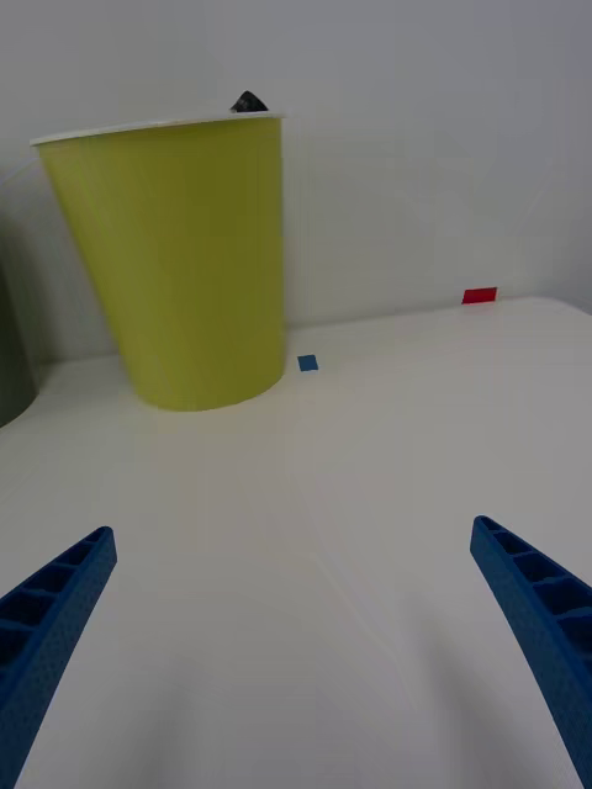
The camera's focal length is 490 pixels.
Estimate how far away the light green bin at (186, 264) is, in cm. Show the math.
Actual span ≈ 22.8 cm
Opposite edges: (155, 124), (206, 408)
Span in the image = √((206 - 155)² + (408 - 124)²) = 289 px
Distance from the camera = focal length · actual span / span in the image = 490 · 22.8 / 289 = 38.7 cm
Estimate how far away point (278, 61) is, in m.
0.46
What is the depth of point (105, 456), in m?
0.39
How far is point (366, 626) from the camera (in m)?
0.23
